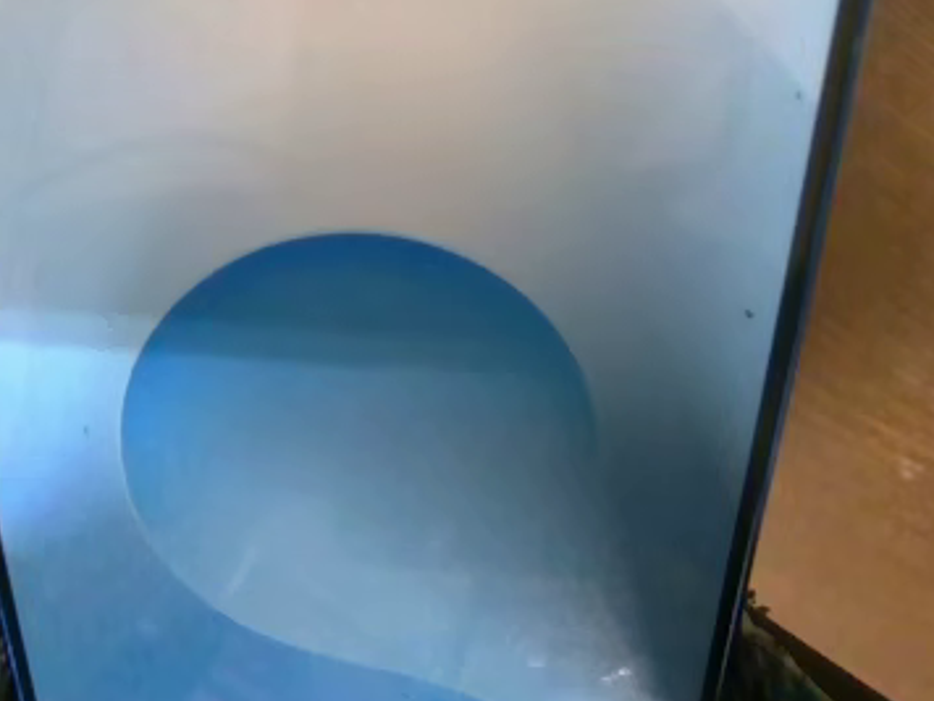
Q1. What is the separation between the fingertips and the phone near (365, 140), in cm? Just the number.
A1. 5.7

